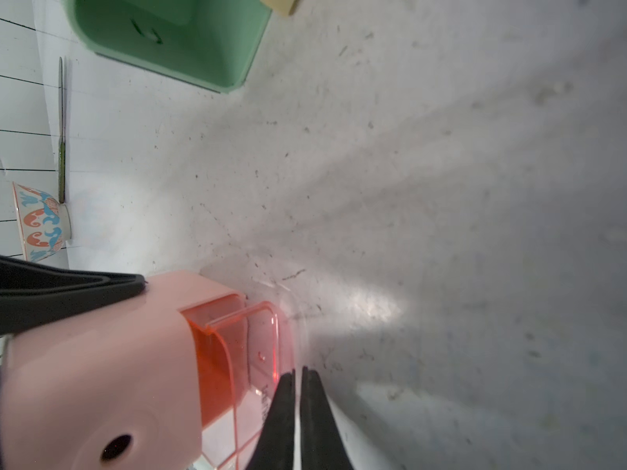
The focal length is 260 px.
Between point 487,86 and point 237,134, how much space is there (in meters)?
0.086

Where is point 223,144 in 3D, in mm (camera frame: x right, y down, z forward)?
(-41, -38, 116)

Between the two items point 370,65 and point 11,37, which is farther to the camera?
point 11,37

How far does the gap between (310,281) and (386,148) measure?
1.94 inches

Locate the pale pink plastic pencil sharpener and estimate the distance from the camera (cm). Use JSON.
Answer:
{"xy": [96, 366], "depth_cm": 7.4}

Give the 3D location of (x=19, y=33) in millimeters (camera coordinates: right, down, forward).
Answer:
(-499, -319, 415)

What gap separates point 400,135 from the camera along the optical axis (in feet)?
0.228

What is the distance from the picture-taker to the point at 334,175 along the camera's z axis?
0.083 metres

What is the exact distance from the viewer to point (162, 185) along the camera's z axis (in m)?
0.161

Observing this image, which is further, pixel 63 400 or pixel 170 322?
pixel 170 322

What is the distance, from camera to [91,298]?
3.78 inches

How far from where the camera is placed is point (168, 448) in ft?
0.300

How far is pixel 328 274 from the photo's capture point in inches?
3.58

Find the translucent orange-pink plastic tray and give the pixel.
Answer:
(259,337)

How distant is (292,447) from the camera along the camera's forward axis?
65mm

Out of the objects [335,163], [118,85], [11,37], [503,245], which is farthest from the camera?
[11,37]

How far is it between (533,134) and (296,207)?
2.56 inches

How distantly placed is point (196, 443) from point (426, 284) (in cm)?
10.3

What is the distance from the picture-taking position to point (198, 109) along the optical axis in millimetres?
125
